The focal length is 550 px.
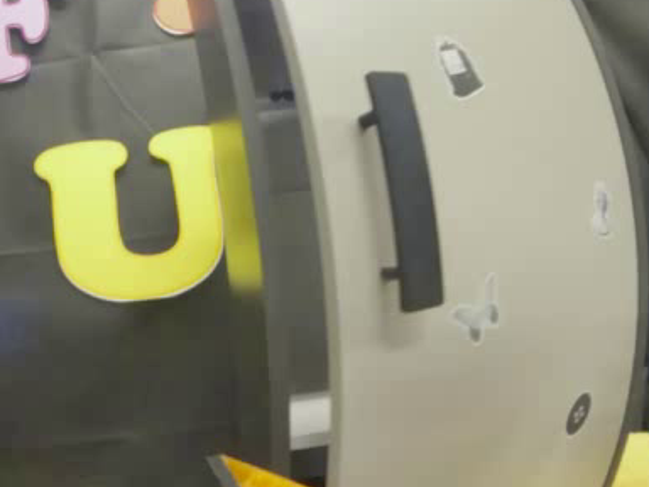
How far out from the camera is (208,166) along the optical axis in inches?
38.76

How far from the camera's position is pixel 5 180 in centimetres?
88.9

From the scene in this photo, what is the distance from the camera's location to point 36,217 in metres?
0.901

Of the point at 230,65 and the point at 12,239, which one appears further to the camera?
the point at 12,239

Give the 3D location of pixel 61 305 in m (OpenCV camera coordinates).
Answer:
(-0.475, 0.136, 0.902)

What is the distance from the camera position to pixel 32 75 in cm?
93.1

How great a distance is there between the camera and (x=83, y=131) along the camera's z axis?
0.947 m

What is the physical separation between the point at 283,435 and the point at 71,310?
63.4 centimetres

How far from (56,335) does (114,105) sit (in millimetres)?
527

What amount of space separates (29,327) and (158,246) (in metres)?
0.301

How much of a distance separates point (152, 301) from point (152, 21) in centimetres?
66.9

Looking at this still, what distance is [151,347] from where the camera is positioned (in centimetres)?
94.4

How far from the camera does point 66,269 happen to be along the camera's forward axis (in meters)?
0.898

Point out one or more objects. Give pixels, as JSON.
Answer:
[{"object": "tall grey cabinet", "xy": [452, 171]}]

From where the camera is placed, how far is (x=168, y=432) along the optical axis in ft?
3.103

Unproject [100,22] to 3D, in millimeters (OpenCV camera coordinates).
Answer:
(-441, -541, 992)

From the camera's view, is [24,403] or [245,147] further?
[24,403]
